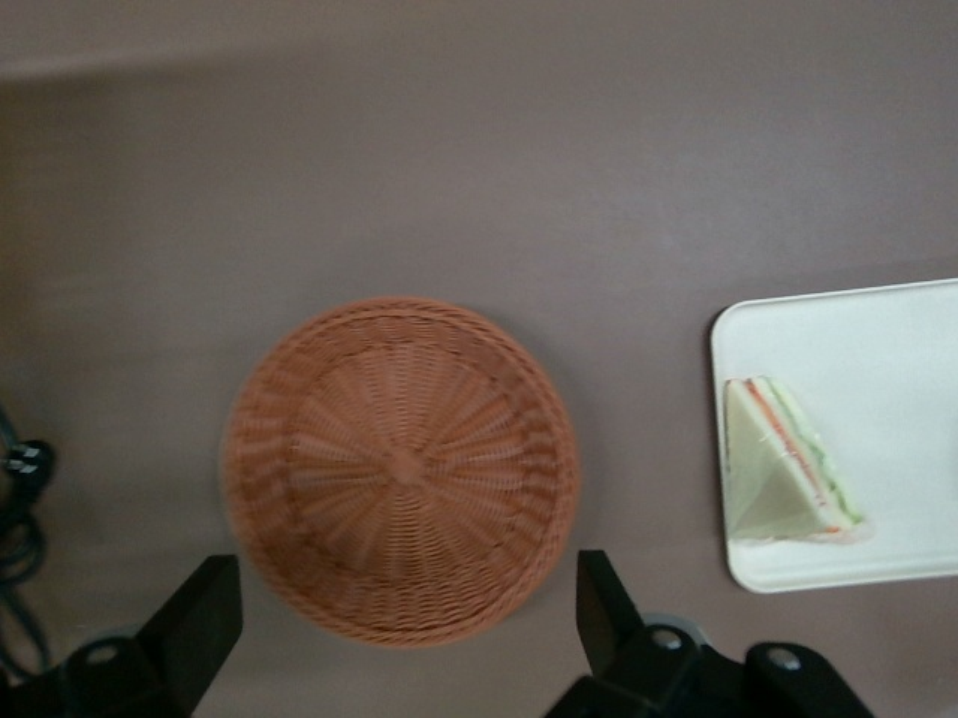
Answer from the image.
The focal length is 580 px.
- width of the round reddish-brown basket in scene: 29.1 cm.
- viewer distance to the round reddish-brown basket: 52.2 cm.
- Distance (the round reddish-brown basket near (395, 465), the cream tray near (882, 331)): 45.0 cm.
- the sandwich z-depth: 48.3 cm.
